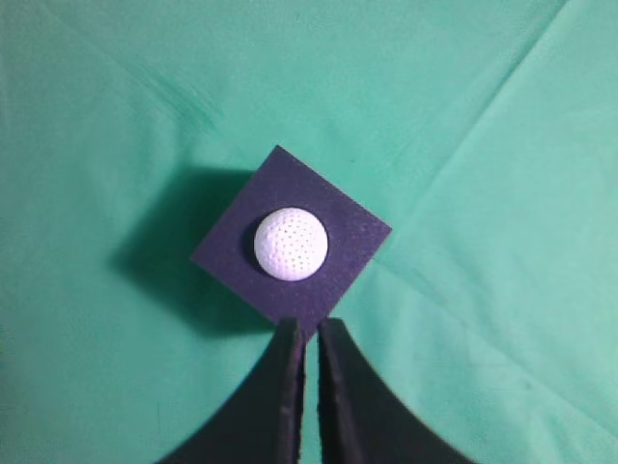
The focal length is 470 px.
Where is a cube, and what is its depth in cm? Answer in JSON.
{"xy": [338, 243], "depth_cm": 25.7}
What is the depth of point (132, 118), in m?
0.36
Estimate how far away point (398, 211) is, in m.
0.34
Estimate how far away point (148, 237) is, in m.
0.35
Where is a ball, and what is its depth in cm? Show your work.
Location: (291, 245)
Edge pixels: (254, 244), (327, 244)
Size in pixels = 327 - 254 = 73 px
Real size ≈ 3.9 cm
Depth = focal length × real size / size in pixels = 470 × 3.9 / 73 = 25.1 cm
